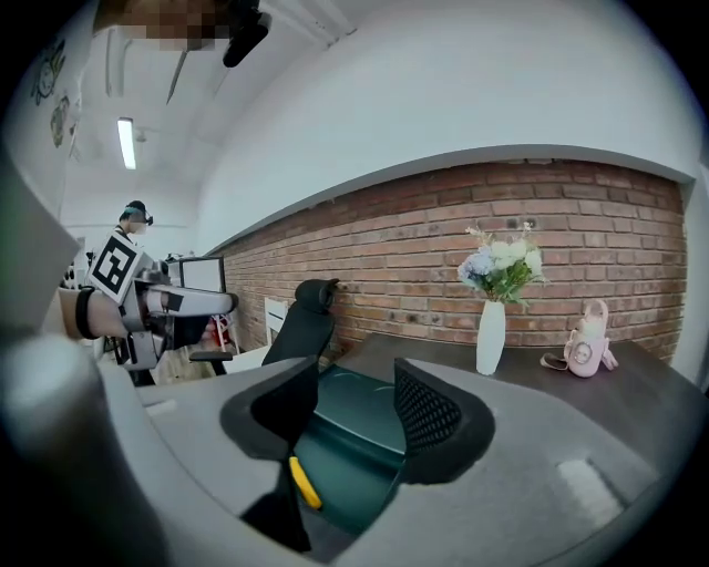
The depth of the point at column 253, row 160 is 110 cm.
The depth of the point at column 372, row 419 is 22 cm.
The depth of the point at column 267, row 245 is 123 cm.
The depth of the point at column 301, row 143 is 76 cm.
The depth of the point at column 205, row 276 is 115 cm.
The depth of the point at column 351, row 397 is 28 cm.
